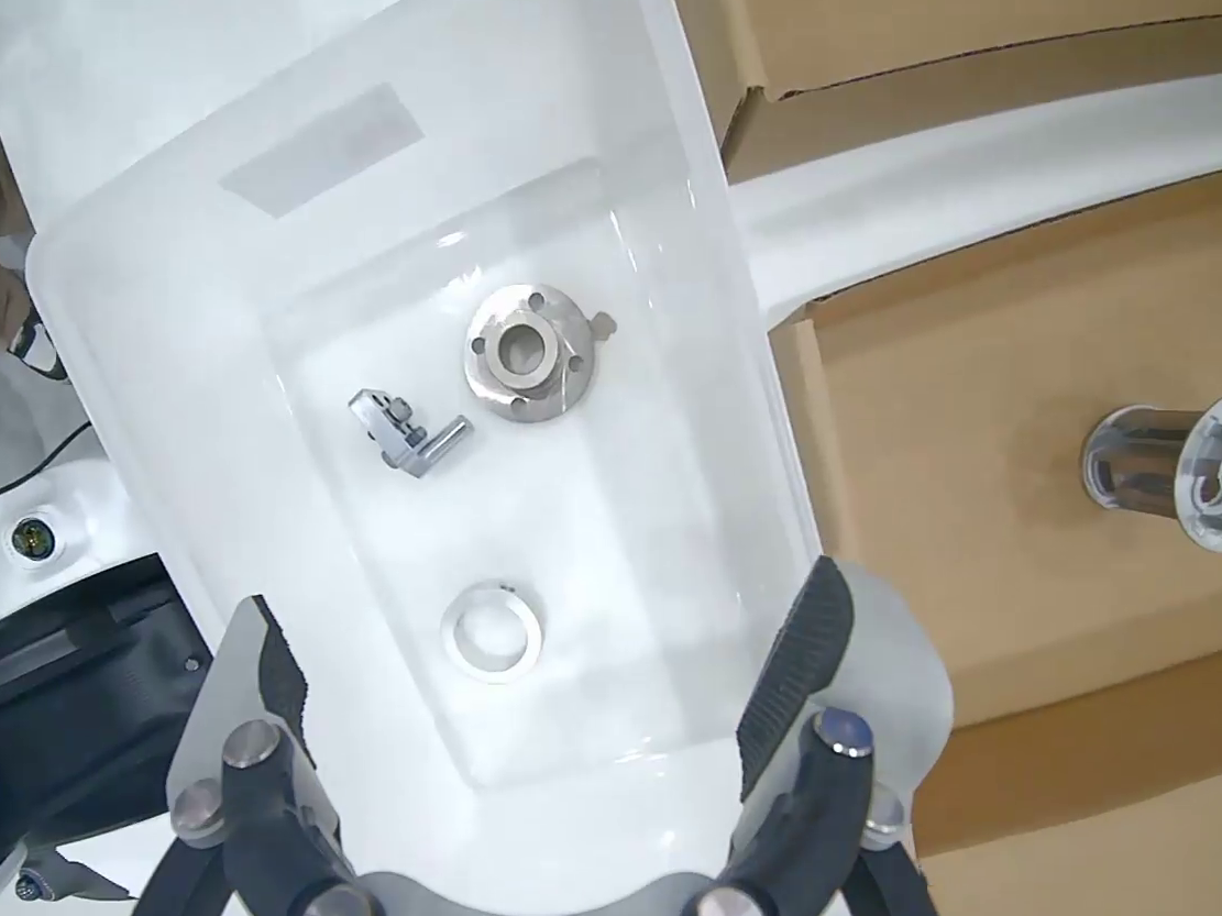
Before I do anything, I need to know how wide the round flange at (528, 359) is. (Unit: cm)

5.9cm.

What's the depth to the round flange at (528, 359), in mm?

240mm.

